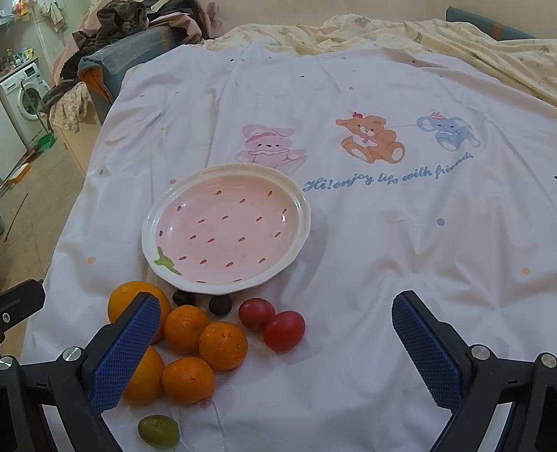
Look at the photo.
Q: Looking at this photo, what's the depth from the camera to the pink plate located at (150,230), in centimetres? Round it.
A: 31 cm.
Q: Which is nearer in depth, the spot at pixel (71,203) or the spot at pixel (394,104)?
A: The spot at pixel (394,104).
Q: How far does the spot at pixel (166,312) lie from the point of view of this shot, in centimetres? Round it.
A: 24 cm.
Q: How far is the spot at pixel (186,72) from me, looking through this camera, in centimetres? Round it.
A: 66 cm.
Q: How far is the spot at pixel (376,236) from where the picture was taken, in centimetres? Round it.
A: 29 cm.
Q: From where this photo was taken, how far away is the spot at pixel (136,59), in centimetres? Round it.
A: 58 cm.
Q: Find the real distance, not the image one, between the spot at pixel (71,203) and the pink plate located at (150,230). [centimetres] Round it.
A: 132 cm.
